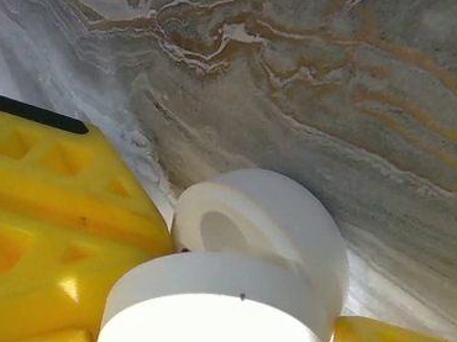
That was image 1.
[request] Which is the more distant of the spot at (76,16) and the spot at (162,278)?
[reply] spot at (76,16)
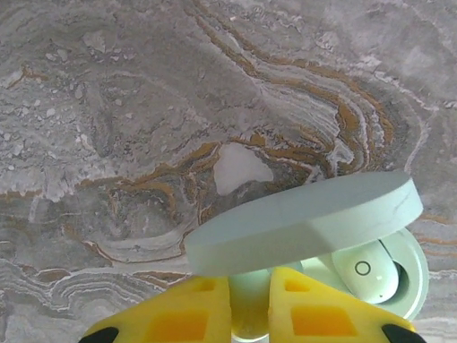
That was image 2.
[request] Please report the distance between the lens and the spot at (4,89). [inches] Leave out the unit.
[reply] 6.0
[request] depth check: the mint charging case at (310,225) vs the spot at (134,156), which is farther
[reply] spot at (134,156)
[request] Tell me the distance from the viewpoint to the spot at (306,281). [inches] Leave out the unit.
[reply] 3.2
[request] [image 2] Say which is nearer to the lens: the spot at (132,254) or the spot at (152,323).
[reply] spot at (152,323)
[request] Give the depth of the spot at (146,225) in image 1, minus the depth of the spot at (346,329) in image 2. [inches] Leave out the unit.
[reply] 1.4
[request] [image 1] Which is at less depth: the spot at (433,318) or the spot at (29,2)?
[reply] spot at (433,318)
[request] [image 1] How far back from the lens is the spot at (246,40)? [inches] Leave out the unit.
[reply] 3.8
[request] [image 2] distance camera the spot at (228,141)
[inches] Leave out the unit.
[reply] 5.0
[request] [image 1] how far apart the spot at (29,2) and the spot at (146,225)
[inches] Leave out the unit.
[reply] 4.0
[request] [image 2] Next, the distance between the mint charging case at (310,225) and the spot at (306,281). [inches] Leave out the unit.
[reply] 0.8
